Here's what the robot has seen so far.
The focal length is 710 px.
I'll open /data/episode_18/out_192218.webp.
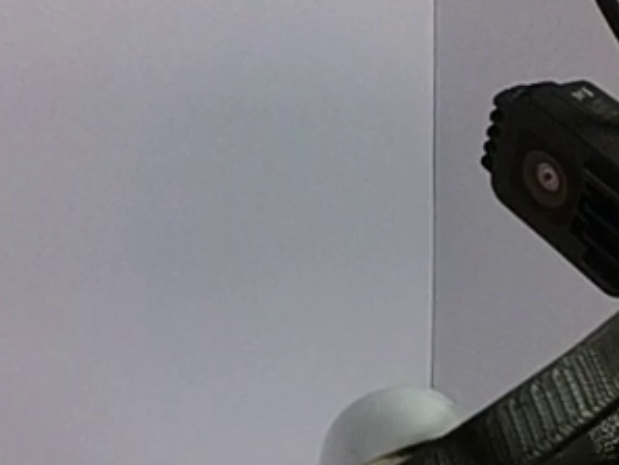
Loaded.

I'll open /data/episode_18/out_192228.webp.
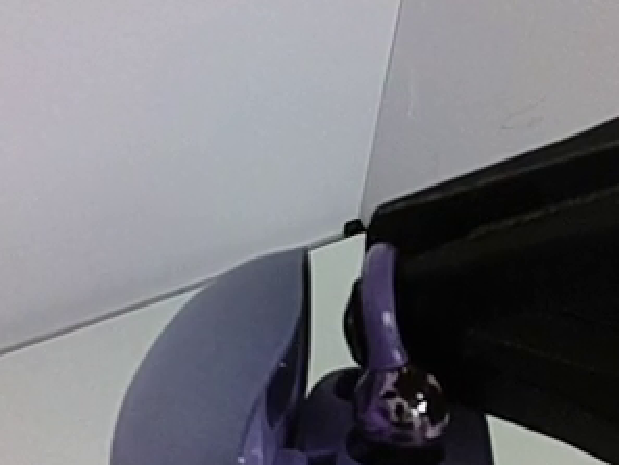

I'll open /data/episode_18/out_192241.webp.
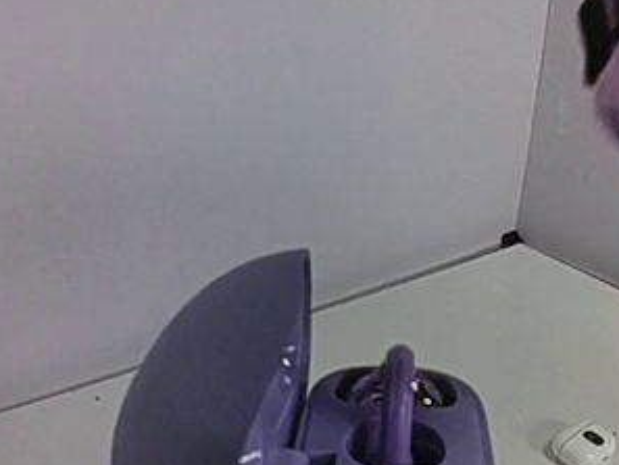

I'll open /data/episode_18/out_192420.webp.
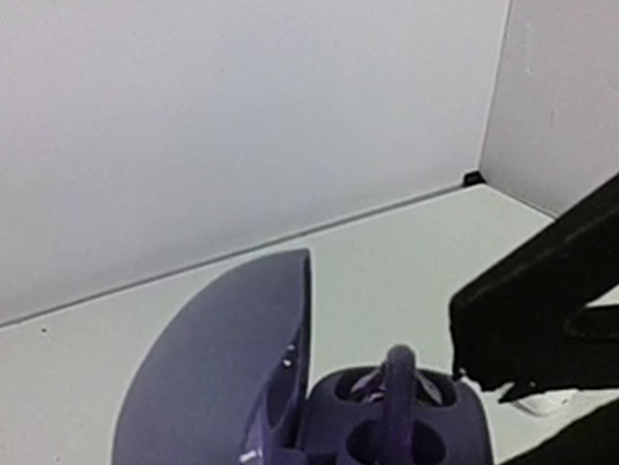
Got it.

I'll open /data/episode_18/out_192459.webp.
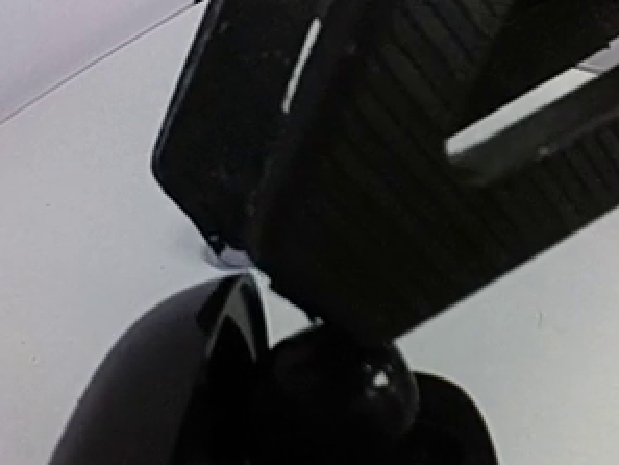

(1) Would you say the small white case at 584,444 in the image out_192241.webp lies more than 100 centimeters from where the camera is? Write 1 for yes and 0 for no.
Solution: 0
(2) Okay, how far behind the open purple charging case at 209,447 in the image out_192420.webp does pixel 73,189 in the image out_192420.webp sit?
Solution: 54.8 centimeters.
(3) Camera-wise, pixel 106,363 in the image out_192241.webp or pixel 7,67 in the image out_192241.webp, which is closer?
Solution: Pixel 7,67 in the image out_192241.webp.
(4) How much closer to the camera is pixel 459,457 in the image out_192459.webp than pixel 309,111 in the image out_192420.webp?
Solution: 68.3 centimeters.
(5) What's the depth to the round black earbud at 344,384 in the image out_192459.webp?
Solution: 7.2 centimeters.
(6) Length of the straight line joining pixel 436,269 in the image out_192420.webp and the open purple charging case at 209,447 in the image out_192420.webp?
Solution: 68.5 centimeters.
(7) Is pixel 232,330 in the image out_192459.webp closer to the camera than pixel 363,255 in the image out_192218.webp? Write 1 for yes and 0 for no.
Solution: 1
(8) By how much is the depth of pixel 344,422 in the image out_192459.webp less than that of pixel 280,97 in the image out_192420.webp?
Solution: 65.1 centimeters.
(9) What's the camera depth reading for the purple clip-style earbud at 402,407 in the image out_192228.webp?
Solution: 8.7 centimeters.
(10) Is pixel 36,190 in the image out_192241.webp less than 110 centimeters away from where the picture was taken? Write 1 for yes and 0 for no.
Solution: 1
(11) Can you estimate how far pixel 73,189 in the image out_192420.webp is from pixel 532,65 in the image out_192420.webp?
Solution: 59.9 centimeters.
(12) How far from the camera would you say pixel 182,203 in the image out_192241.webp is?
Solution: 66.6 centimeters.
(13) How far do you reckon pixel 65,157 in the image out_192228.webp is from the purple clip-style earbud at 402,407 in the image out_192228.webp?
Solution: 57.3 centimeters.
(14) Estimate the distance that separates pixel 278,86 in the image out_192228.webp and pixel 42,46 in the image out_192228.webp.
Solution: 29.6 centimeters.
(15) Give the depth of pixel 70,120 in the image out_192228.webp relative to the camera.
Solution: 59.3 centimeters.
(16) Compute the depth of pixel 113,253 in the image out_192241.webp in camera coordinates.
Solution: 63.9 centimeters.
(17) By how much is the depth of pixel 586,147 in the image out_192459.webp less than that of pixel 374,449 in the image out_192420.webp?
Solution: 3.2 centimeters.
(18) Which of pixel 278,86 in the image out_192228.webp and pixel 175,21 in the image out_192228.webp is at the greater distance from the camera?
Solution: Pixel 278,86 in the image out_192228.webp.
